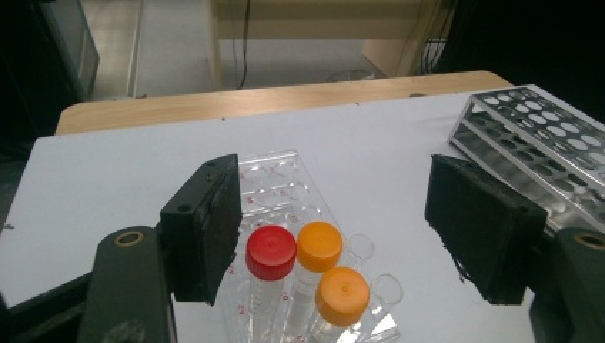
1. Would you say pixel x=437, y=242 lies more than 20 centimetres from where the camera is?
Yes.
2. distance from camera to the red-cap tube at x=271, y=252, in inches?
5 inches.
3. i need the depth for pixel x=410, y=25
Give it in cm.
161 centimetres.
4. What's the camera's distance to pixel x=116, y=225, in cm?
27 centimetres.
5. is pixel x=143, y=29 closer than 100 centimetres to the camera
No.
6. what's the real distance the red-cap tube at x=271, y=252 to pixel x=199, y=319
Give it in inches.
5 inches.
